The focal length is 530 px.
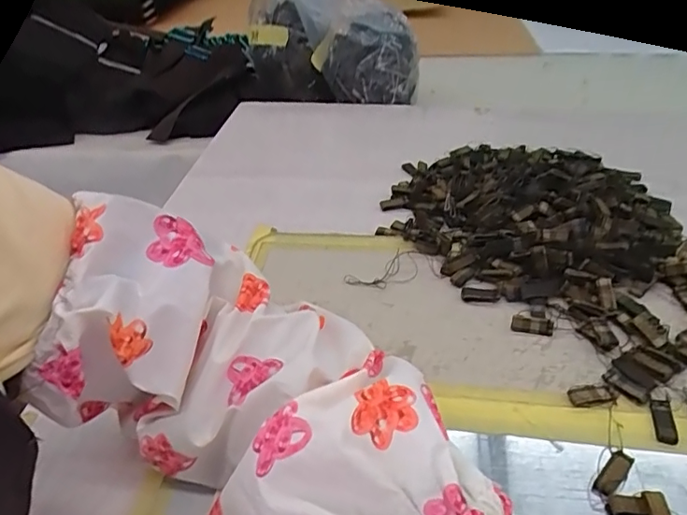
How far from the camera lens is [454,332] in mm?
355

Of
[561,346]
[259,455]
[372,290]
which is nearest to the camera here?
[259,455]

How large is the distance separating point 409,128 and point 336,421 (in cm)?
54.3

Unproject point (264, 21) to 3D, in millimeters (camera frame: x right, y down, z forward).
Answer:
(-106, -314, 703)

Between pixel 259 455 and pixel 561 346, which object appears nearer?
pixel 259 455

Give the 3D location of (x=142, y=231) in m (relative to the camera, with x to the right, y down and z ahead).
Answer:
(-0.095, -0.012, 0.248)

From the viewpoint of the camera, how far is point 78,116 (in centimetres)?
78.1

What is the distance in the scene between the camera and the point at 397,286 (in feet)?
1.277

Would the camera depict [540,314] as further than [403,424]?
Yes

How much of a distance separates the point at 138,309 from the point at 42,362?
0.149ft

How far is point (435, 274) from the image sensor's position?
39.8 centimetres

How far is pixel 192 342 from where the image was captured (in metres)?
0.239

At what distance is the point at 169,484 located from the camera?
27.3cm

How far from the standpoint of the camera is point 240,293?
0.272 m

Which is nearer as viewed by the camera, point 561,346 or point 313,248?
point 561,346

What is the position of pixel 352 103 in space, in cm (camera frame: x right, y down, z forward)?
(1.3, -21.5, 73.4)

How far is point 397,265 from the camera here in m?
0.402

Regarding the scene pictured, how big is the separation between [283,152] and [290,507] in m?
0.488

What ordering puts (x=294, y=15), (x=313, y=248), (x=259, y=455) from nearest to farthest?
(x=259, y=455)
(x=313, y=248)
(x=294, y=15)

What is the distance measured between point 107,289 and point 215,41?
2.771ft

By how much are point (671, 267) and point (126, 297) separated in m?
0.367

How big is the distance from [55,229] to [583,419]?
288 mm

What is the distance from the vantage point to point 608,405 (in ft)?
0.986
